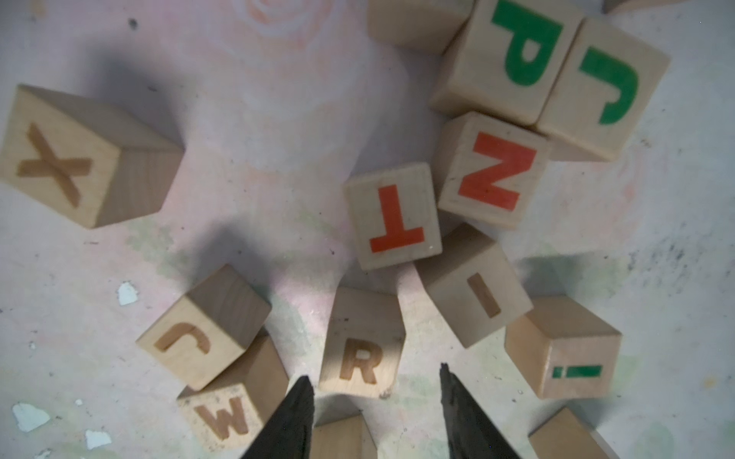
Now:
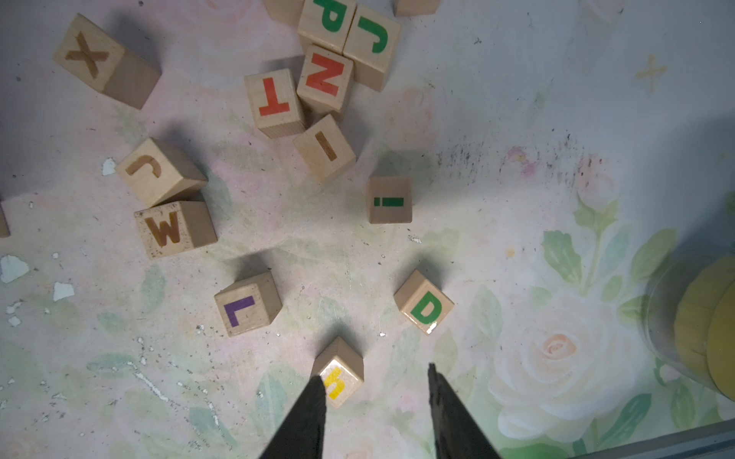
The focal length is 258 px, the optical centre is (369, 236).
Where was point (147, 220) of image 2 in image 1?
[197, 409]
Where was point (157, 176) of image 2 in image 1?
[205, 351]
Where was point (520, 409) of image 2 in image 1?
out of view
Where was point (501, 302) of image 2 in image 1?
[676, 438]
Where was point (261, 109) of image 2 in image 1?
[373, 242]
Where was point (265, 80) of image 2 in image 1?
[383, 190]
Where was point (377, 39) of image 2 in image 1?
[614, 95]
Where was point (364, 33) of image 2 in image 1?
[590, 84]
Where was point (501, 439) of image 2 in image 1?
out of view
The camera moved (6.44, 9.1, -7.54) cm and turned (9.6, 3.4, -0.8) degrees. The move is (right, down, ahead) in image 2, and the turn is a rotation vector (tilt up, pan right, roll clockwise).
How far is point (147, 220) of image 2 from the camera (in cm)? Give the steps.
Same point in image 1: (197, 409)
Lens distortion: small, but non-square pixels can throw off triangulation
Depth ≈ 16.4 cm
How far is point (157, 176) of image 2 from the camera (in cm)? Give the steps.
Same point in image 1: (205, 351)
Lens distortion: small
With the camera's turn undone = (205, 351) rotated by (-9.6, -3.4, 0.8) degrees = (163, 411)
Disparity in y = 411 − 176 = 235 px
Pixels from centre = 411 − 236 = 175 px
Depth = (focal length × move down − pixels from centre × move ahead) / disparity = (258 × 9.1 − 175 × (-7.54)) / 235 = (2347.8 − (-1319.5)) / 235 = 3667.3 / 235 = 15.6 cm
